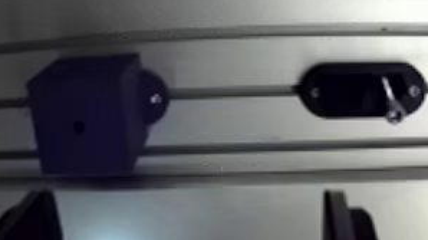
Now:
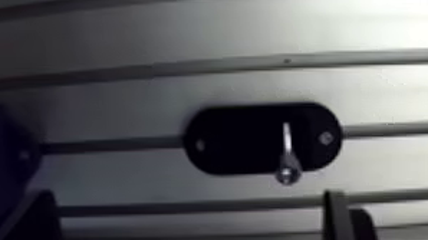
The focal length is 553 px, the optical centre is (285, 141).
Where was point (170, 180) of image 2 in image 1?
[285, 122]
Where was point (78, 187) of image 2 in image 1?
[200, 128]
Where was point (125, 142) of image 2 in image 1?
[245, 90]
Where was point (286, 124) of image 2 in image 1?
[384, 78]
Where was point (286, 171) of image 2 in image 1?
[393, 114]
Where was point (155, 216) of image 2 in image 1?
[265, 153]
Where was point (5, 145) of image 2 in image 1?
[138, 90]
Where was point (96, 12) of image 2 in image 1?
out of view
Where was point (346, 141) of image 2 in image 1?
out of view
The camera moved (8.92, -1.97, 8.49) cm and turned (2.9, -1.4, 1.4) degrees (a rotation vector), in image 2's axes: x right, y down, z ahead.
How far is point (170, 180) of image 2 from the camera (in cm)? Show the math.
Same point in image 1: (285, 122)
Lens distortion: small
Without the rotation = (285, 122) rotated by (-2.9, 1.4, -1.4) degrees = (298, 150)
Parallax in x = 298 - 170 = 128 px
Pixels from centre = 298 - 285 = 13 px
Depth = (focal length * move right - pixels from centre * move ahead) / parallax = (553 * 8.92 - 13 * 8.49) / 128 = (4932.76 - 110.37) / 128 = 4822.39 / 128 = 37.7 cm
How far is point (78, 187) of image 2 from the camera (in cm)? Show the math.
Same point in image 1: (200, 128)
Lens distortion: too large to triangulate
Depth by eye: about 37.9 cm
